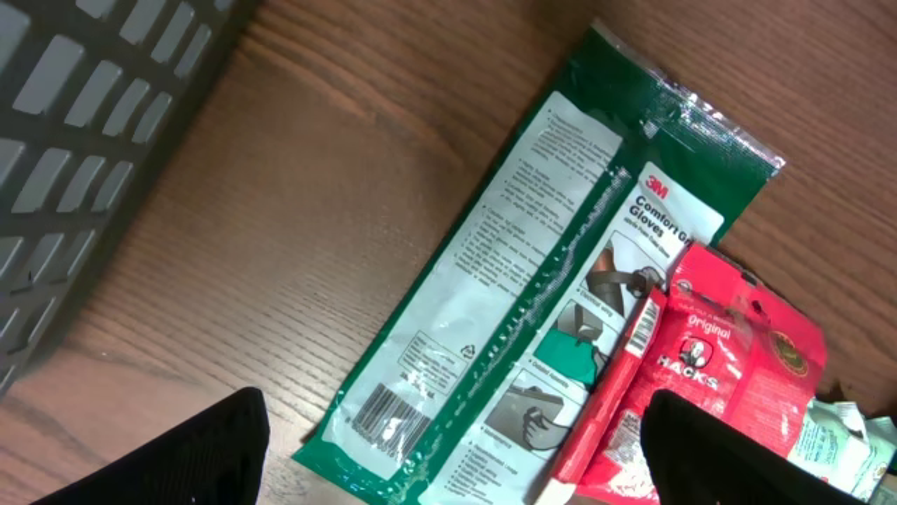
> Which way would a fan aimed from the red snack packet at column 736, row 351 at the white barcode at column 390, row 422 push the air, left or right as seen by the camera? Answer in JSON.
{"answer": "left"}
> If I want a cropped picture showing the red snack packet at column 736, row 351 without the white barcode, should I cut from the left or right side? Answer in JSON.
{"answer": "left"}
